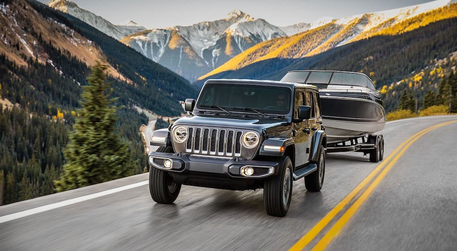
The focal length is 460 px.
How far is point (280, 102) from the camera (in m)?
7.285
